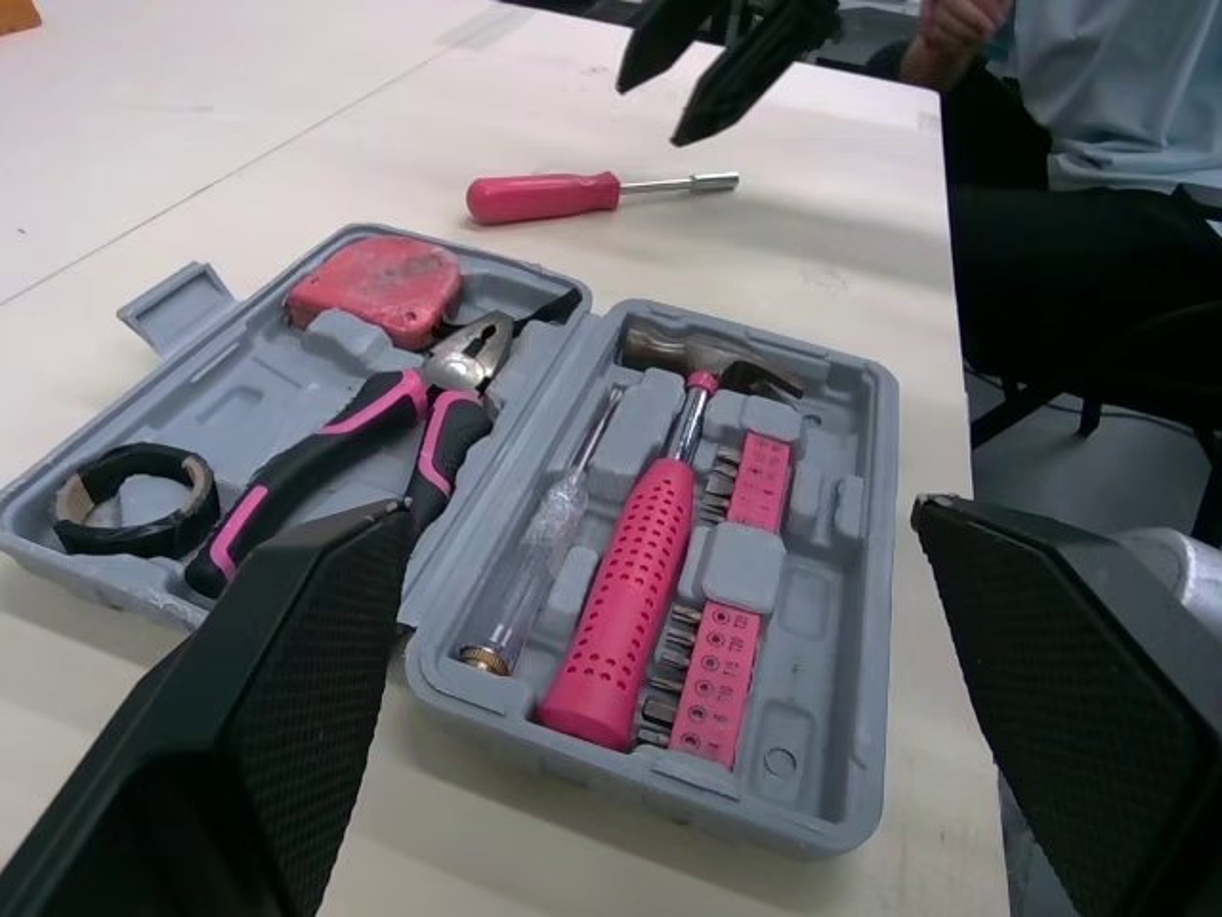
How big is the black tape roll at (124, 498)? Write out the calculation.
Actual span ≈ 4.4 cm
Opposite edges: (57, 495), (217, 504)
Apparent span = √((217 − 57)² + (504 − 495)²) = 160 px
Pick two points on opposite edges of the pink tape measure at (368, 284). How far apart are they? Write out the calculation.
Actual span ≈ 6.0 cm
Opposite edges: (310, 273), (458, 303)
Apparent span = √((458 − 310)² + (303 − 273)²) = 151 px
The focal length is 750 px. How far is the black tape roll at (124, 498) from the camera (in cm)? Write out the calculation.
Distance from the camera = focal length × actual span ÷ apparent span = 750 × 4.4 ÷ 160 = 20.6 cm
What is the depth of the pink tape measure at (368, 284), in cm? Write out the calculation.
Distance from the camera = focal length × actual span ÷ apparent span = 750 × 6.0 ÷ 151 = 29.8 cm
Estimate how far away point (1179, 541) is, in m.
0.346
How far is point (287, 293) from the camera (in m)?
0.300
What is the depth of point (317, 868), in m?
0.071
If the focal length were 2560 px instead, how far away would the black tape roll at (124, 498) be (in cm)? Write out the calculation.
Distance from the camera = focal length × actual span ÷ apparent span = 2560 × 4.4 ÷ 160 = 70.4 cm
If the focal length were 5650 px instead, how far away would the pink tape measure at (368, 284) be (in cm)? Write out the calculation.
Distance from the camera = focal length × actual span ÷ apparent span = 5650 × 6.0 ÷ 151 = 224.5 cm
